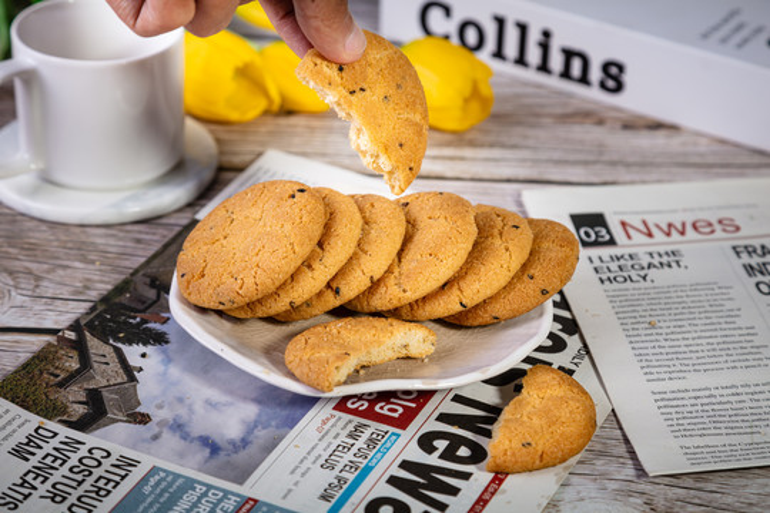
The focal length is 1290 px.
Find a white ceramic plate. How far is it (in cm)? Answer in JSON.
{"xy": [394, 375], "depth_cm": 52.3}
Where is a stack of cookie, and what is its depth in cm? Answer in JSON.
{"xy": [371, 255], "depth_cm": 52.3}
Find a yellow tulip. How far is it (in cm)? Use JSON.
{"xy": [451, 83], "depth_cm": 69.7}
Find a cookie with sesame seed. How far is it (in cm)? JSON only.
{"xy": [377, 107], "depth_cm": 52.3}
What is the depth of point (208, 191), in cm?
66.5
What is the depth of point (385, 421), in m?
0.52
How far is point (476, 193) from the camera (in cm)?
67.8
